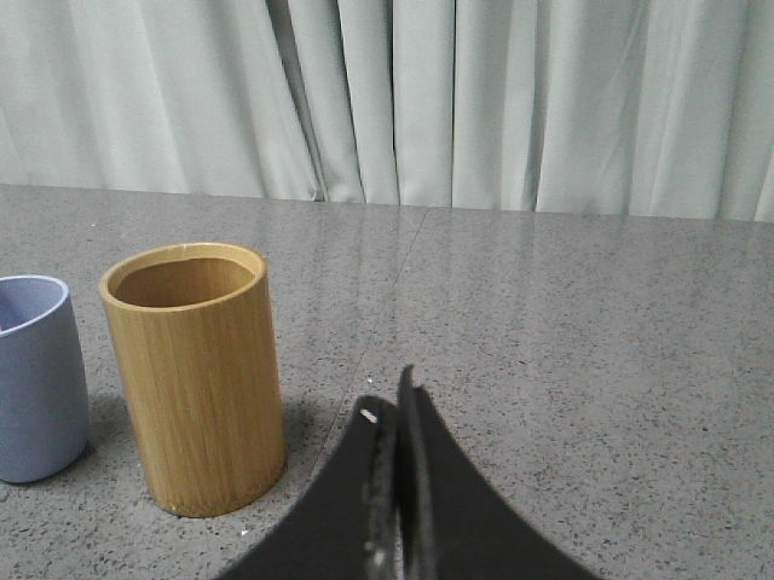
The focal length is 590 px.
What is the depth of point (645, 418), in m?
0.40
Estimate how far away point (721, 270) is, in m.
0.60
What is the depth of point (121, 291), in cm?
31.3
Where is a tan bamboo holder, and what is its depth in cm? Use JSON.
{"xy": [165, 320], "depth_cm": 27.7}
